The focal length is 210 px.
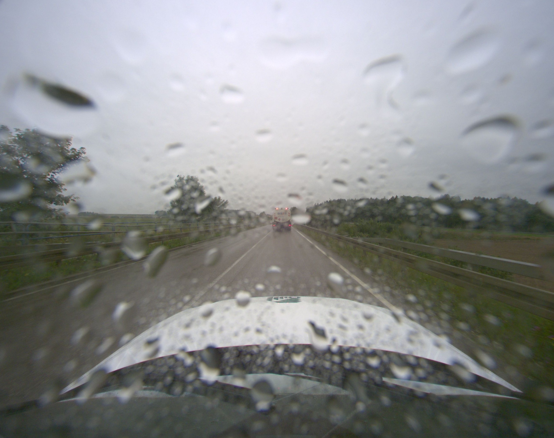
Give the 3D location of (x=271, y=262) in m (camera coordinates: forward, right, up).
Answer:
(7.33, -0.33, -1.55)

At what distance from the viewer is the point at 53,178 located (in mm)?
11716

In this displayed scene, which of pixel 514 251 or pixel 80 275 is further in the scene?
pixel 514 251

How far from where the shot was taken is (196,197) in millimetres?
26934

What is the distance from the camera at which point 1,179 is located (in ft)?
30.7

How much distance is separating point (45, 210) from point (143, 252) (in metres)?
7.45

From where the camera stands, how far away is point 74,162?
11.6 m

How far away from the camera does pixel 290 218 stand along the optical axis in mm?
26464

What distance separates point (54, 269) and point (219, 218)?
33521 mm

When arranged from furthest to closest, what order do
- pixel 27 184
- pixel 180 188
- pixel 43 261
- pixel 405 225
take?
pixel 180 188, pixel 405 225, pixel 27 184, pixel 43 261

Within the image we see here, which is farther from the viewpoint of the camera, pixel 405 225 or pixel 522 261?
pixel 522 261

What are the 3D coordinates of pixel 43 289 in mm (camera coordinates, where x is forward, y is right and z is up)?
(4959, -5677, -1700)

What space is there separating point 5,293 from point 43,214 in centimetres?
1027

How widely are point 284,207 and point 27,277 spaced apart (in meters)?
22.7

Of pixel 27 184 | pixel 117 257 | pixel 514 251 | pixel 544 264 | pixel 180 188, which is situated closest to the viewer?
pixel 117 257

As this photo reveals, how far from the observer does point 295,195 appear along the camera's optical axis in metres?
26.5

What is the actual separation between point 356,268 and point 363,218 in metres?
18.8

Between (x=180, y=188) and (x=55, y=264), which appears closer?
(x=55, y=264)

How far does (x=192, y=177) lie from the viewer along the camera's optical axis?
27785mm

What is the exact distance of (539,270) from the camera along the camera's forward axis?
41981 mm

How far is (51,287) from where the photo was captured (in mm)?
5092

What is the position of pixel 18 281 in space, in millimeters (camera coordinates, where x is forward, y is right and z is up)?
(4715, -5977, -1434)

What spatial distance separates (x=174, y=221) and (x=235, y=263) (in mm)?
23534
